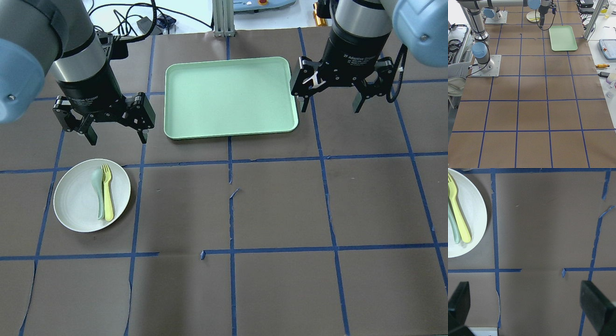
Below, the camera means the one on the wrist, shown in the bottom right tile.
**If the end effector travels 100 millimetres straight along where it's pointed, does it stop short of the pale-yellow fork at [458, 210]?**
yes

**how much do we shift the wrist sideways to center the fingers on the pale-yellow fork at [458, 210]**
left 0.133 metres

